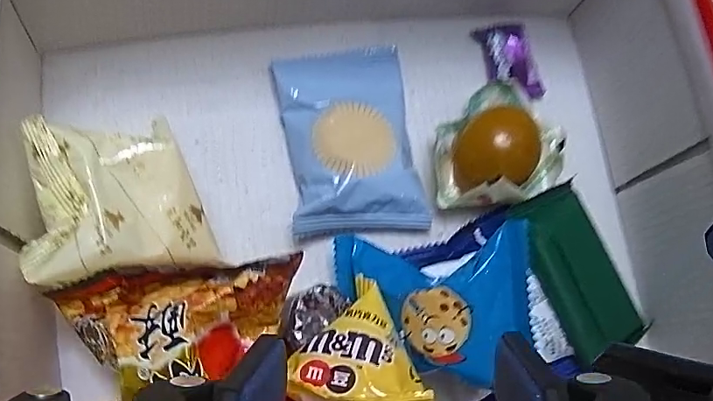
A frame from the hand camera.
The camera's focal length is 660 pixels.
Operator: If the picture were mirrored vertically, on which side of the light blue packet at (x=342, y=101) would the purple candy at (x=502, y=42) show up, right or left?
Robot: right
Operator: A point further along the ray from the purple candy at (x=502, y=42) past the light blue packet at (x=342, y=101) lies on which side of the light blue packet at (x=342, y=101), right or left?
Robot: left
